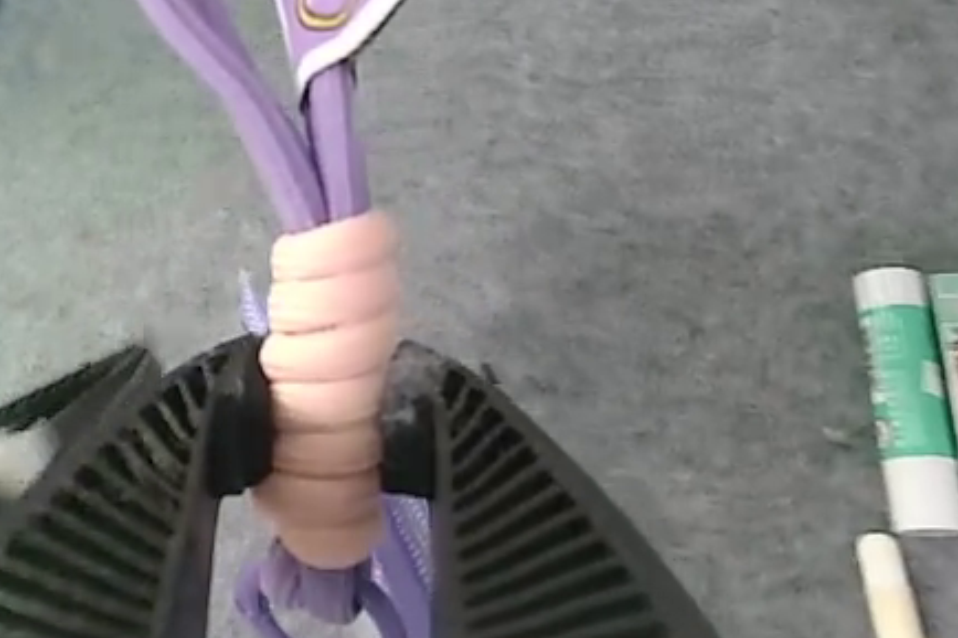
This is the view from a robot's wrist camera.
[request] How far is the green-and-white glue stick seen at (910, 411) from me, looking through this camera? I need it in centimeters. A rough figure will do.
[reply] 30 cm from the camera.
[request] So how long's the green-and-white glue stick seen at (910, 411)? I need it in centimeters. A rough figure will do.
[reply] About 8 cm.
